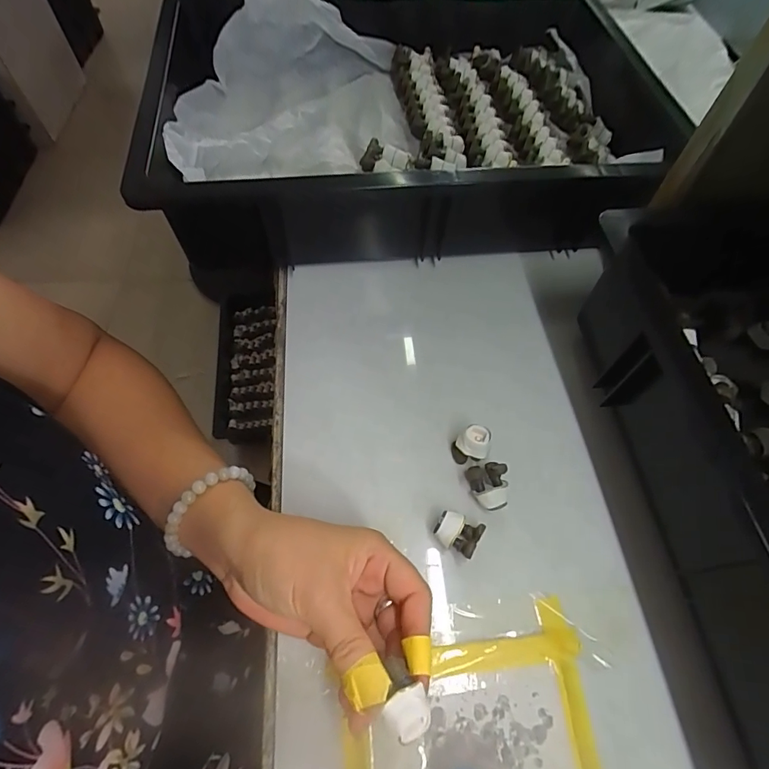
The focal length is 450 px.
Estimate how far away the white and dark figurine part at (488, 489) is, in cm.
29.7
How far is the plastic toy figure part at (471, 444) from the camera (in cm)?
30.9
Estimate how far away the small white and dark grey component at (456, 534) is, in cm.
28.4
